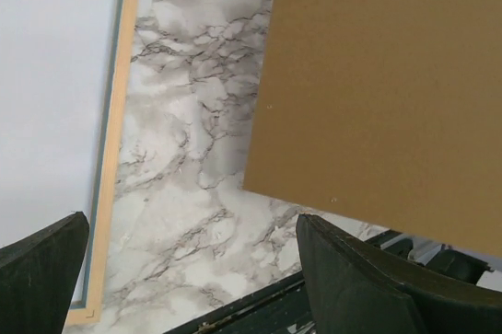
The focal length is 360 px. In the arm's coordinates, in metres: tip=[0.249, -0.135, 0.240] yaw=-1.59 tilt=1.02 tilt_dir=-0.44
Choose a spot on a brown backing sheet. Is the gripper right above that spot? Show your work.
Brown backing sheet: pixel (378, 128)
Going straight down, the gripper lands at: (68, 201)
Error right in the picture ≈ 0.210 m
Error up in the picture ≈ 0.064 m
Picture right, in the arm's axes = (cos(yaw), sin(yaw)) = (cos(-1.59), sin(-1.59)) = (-0.019, -1.000)
Picture up, in the arm's axes = (-sin(yaw), cos(yaw)) = (1.000, -0.019)
Move = error right * picture right + error up * picture up = 0.210 * (-0.019, -1.000) + 0.064 * (1.000, -0.019) = (0.060, -0.211) m
New position = tip + move = (0.249, -0.135) + (0.060, -0.211) = (0.309, -0.346) m
Length of the move = sqrt(0.060^2 + (-0.211)^2) = 0.219 m
Lined up (within 0.02 m)? 0.219 >= 0.02, so no
